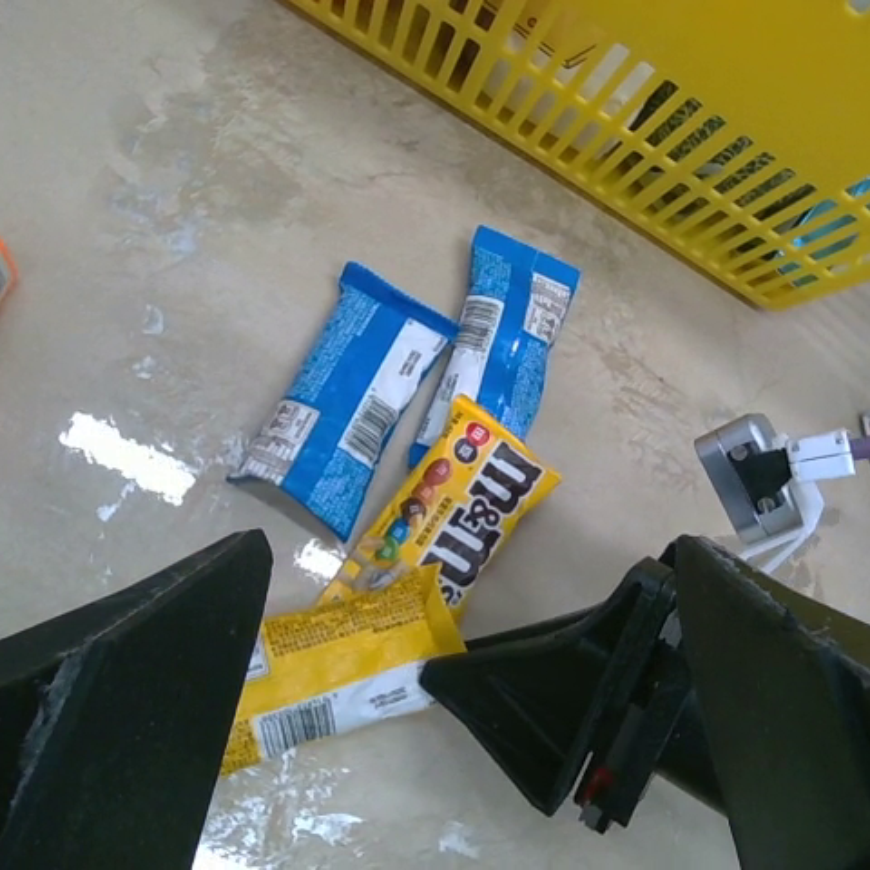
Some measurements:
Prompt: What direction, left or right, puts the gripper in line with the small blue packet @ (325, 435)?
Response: left

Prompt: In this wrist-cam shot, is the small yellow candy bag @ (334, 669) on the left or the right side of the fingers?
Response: left

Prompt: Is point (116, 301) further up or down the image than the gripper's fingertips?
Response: up

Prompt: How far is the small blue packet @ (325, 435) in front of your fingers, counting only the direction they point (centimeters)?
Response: ~12.9 centimeters

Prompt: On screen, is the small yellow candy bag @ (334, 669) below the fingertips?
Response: yes

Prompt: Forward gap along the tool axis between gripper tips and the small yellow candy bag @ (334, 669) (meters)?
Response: ~0.042 meters

